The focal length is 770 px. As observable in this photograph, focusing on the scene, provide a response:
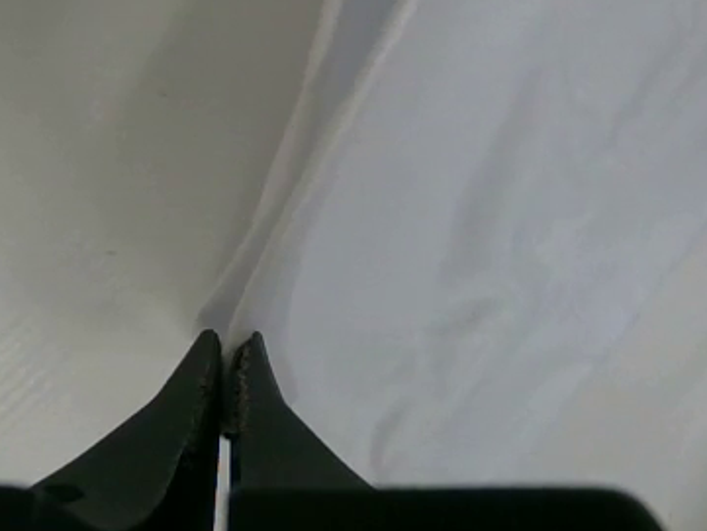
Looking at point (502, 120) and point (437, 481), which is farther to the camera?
point (437, 481)

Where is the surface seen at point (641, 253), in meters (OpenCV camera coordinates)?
(0.142, -0.006, 0.403)

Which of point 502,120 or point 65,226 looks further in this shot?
point 502,120

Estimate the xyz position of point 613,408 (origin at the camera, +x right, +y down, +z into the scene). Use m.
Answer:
(0.135, 0.075, 0.423)

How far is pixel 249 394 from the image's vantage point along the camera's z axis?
0.356ft

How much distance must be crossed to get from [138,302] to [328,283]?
0.082 m

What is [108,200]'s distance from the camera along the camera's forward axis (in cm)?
28.7

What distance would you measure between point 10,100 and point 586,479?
13.51 inches

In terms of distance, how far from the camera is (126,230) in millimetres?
292

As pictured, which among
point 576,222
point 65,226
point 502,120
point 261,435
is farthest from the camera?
point 576,222

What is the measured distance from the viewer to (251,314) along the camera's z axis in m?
0.322

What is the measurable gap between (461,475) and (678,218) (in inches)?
6.67

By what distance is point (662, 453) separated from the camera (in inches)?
17.63

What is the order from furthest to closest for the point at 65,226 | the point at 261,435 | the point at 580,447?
the point at 580,447 → the point at 65,226 → the point at 261,435

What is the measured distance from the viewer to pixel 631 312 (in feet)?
1.344

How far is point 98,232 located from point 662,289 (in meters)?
0.287

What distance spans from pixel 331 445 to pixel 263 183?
125 millimetres

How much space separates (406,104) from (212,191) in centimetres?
8.9

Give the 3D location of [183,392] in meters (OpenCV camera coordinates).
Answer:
(-0.025, 0.018, 0.109)

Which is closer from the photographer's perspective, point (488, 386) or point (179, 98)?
point (179, 98)

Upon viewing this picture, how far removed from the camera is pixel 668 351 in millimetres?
429

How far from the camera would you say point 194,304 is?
1.022 feet

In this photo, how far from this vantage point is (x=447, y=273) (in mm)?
357
